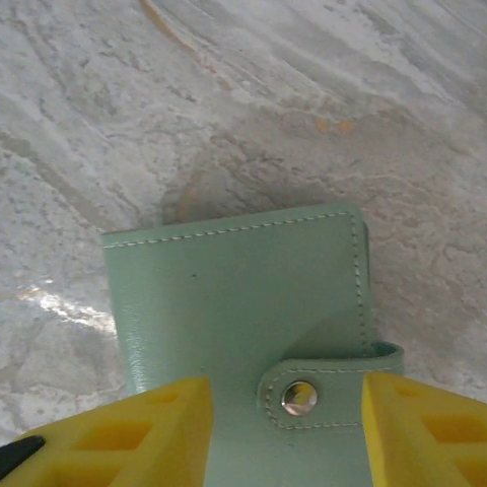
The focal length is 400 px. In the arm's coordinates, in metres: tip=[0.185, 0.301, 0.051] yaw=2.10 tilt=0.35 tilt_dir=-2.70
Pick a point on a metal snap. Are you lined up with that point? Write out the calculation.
Metal snap: pixel (299, 397)
Going straight down, the gripper lands at: (285, 367)
Offset right in the picture ≈ 0.004 m
Offset up in the picture ≈ -0.009 m
Picture right, in the arm's axes = (cos(yaw), sin(yaw)) = (cos(2.10), sin(2.10)) = (-0.505, 0.863)
Picture up, in the arm's axes = (-sin(yaw), cos(yaw)) = (-0.863, -0.505)
Move = offset right · picture right + offset up · picture up = 0.004 · (-0.505, 0.863) + (-0.009) · (-0.863, -0.505) = (0.006, 0.008) m
New position = tip + move = (0.185, 0.301) + (0.006, 0.008) = (0.191, 0.309) m
Length of the move = √(0.006² + 0.008²) = 0.010 m
Lined up (within 0.02 m)? 0.010 < 0.02, so yes
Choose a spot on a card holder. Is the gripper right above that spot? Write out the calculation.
Card holder: pixel (232, 305)
Going straight down, the gripper lands at: (285, 367)
Offset right in the picture ≈ -0.014 m
Offset up in the picture ≈ 0.016 m
Picture right, in the arm's axes = (cos(yaw), sin(yaw)) = (cos(2.10), sin(2.10)) = (-0.505, 0.863)
Picture up, in the arm's axes = (-sin(yaw), cos(yaw)) = (-0.863, -0.505)
Move = offset right · picture right + offset up · picture up = -0.014 · (-0.505, 0.863) + 0.016 · (-0.863, -0.505) = (-0.007, -0.020) m
New position = tip + move = (0.185, 0.301) + (-0.007, -0.020) = (0.178, 0.281) m
Length of the move = √((-0.007)² + (-0.020)²) = 0.021 m
Lined up (within 0.02 m)? 0.021 ≥ 0.02, so no
